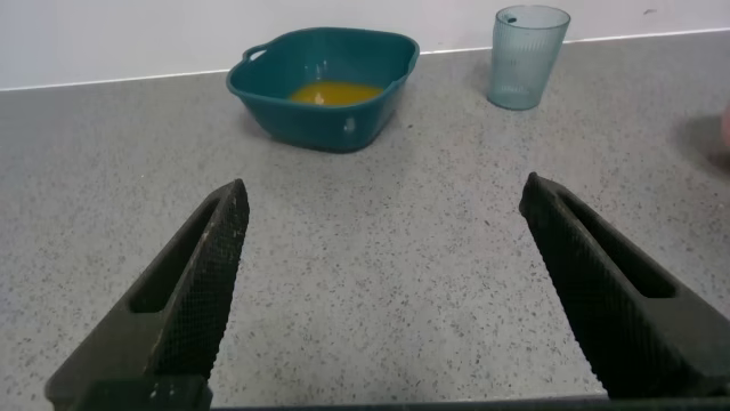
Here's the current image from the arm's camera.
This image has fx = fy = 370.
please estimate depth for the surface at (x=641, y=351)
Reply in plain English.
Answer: In this image, the depth of the surface at (x=641, y=351) is roughly 2.8 in.
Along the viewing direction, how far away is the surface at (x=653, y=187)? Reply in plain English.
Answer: The camera is separated from the surface at (x=653, y=187) by 14.6 in.
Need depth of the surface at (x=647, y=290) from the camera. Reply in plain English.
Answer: The distance from the camera to the surface at (x=647, y=290) is 3.2 in.
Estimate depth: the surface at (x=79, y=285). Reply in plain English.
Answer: The camera sees the surface at (x=79, y=285) at a depth of 13.3 in.
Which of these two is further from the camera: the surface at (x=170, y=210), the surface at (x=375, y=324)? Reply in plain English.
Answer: Of the surface at (x=170, y=210) and the surface at (x=375, y=324), the one farther from the camera is the surface at (x=170, y=210).
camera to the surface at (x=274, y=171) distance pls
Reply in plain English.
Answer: Seen from the camera, the surface at (x=274, y=171) lies at a depth of 17.2 in.
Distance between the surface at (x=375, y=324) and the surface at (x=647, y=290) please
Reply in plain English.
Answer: Measured point to point, the surface at (x=375, y=324) and the surface at (x=647, y=290) are 8.9 in apart.
